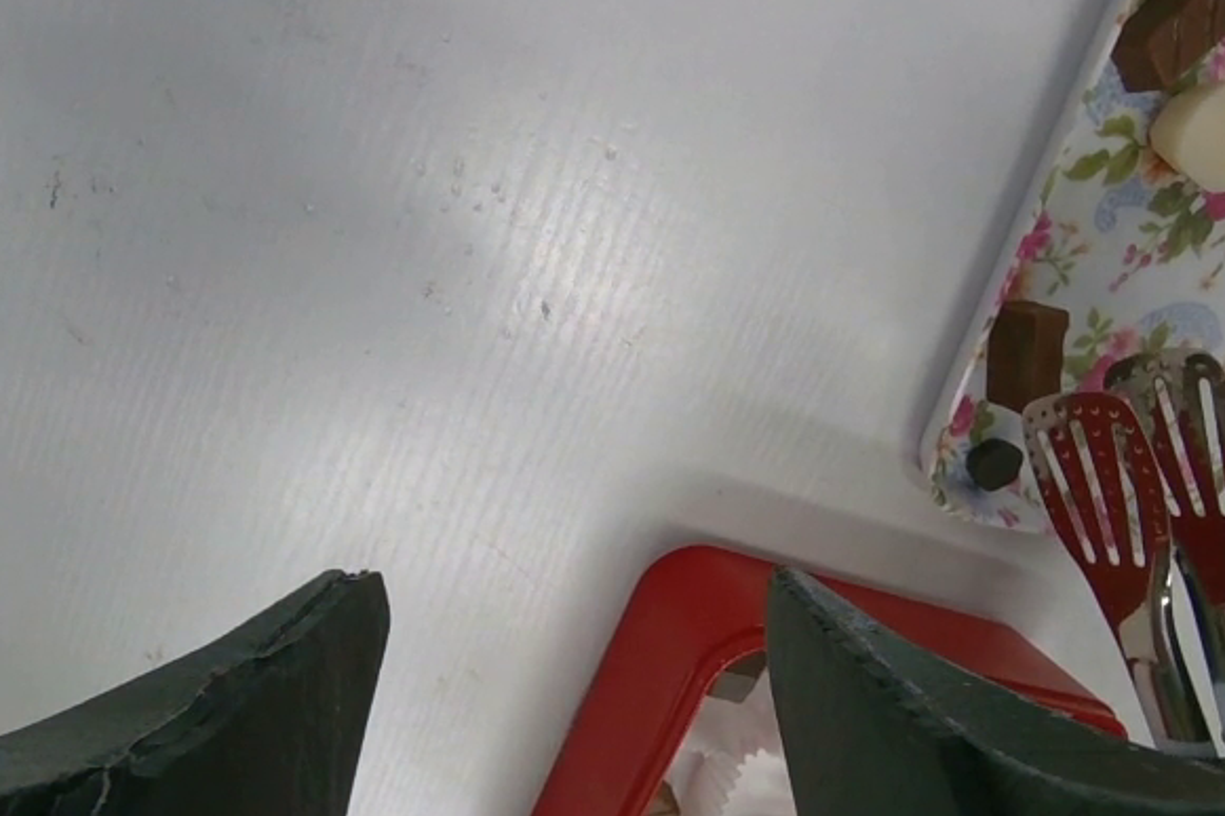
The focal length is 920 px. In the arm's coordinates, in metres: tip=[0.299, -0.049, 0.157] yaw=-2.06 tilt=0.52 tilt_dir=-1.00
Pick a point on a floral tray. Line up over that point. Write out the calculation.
Floral tray: pixel (1177, 266)
Spot straight below the gripper: (448, 343)
Gap right in the picture ≈ 0.253 m
Gap up in the picture ≈ 0.011 m
Picture right, in the arm's axes = (cos(yaw), sin(yaw)) = (cos(-2.06), sin(-2.06)) = (-0.470, -0.883)
Picture up, in the arm's axes = (-sin(yaw), cos(yaw)) = (0.883, -0.470)
Move = gap right · picture right + gap up · picture up = 0.253 · (-0.470, -0.883) + 0.011 · (0.883, -0.470) = (-0.109, -0.229) m
Target = tip + move = (0.299, -0.049) + (-0.109, -0.229) = (0.190, -0.278) m
Length of the move = √((-0.109)² + (-0.229)²) = 0.254 m
Already lined up (within 0.02 m)? 0.254 ≥ 0.02, so no
